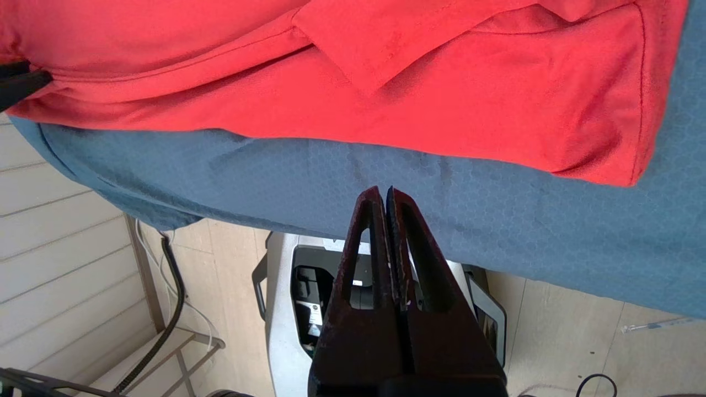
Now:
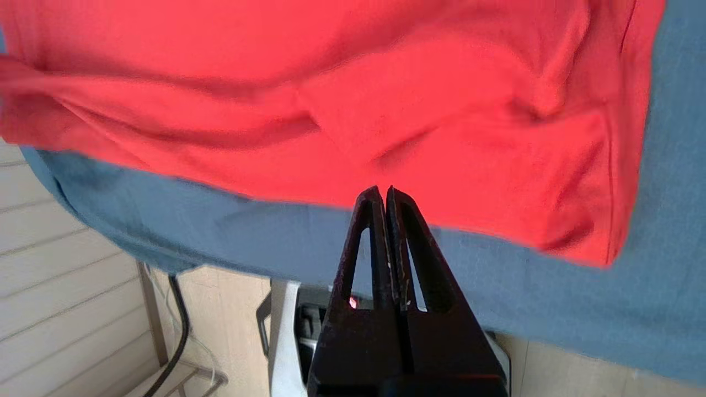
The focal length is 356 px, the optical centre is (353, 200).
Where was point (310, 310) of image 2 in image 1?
[306, 270]
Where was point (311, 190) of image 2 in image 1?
[312, 122]
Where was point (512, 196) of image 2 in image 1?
[530, 115]
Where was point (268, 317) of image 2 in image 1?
[264, 279]
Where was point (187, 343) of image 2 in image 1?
[183, 308]
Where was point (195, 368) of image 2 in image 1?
[192, 333]
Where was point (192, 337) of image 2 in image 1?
[188, 303]
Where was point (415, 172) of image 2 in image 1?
[425, 96]
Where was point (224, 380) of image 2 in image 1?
[221, 345]
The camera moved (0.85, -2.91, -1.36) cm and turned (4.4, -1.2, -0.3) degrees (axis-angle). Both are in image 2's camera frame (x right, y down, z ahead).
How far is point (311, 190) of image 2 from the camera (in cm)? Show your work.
In image 1: (312, 122)
Lens distortion: small
Corrected for the turn = (312, 122) rotated by (-4.4, 1.2, 0.3) degrees = (320, 150)
Parallax in y = 150 - 190 = -40 px
Pixels from centre = 150 - 200 = -50 px
Depth = (focal length * move down - pixels from centre * move ahead) / parallax = (356 * (-2.91) - (-50) * (-1.36)) / (-40) = (-1035.96 - 68) / (-40) = -1103.96 / (-40) = 27.6 cm
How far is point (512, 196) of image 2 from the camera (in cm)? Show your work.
In image 1: (530, 115)
Lens distortion: small
Corrected for the turn = (530, 115) rotated by (-4.4, 1.2, 0.3) degrees = (537, 144)
Parallax in y = 144 - 196 = -52 px
Pixels from centre = 144 - 200 = -56 px
Depth = (focal length * move down - pixels from centre * move ahead) / parallax = (356 * (-2.91) - (-56) * (-1.36)) / (-52) = (-1035.96 - 76.16) / (-52) = -1112.12 / (-52) = 21.4 cm
